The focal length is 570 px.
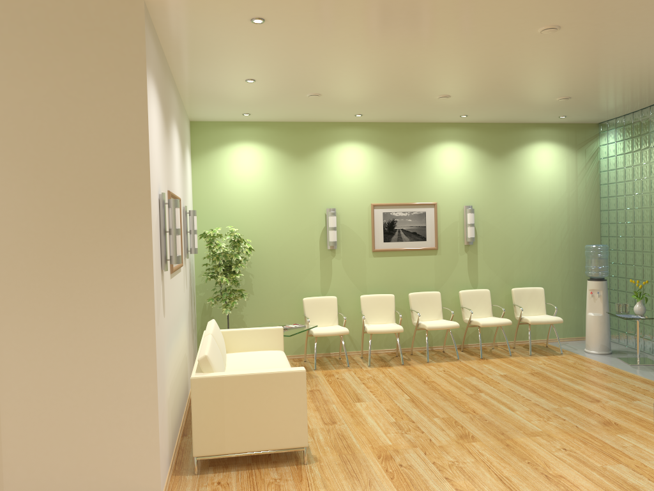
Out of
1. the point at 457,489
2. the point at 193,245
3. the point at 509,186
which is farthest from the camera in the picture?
the point at 509,186

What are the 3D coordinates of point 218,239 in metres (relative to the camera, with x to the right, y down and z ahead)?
(-1.51, -0.08, 7.84)

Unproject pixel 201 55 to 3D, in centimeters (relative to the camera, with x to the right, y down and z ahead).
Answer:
(-108, -164, 490)

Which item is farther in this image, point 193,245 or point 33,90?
point 193,245

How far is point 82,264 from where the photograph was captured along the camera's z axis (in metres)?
3.68

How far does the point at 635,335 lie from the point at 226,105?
21.1 ft

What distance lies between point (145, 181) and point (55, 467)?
195cm

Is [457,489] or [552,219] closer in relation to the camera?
[457,489]

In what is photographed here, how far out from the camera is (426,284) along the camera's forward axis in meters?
8.36

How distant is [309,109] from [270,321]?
9.73 ft

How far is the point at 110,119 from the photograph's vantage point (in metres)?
3.69

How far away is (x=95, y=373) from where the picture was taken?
3706 mm

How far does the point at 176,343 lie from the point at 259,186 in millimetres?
3340

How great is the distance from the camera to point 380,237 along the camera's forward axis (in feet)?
27.0

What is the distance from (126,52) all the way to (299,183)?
4.43 metres

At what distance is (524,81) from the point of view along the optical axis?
240 inches

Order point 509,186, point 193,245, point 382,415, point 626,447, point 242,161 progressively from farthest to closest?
point 509,186, point 242,161, point 193,245, point 382,415, point 626,447

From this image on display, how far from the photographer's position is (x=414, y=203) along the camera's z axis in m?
8.28

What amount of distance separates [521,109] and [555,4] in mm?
3715

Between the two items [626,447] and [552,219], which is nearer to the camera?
[626,447]

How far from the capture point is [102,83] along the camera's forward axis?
12.1 feet

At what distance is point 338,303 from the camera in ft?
26.7

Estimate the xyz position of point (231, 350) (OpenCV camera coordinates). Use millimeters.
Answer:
(-1048, 1146, 6215)
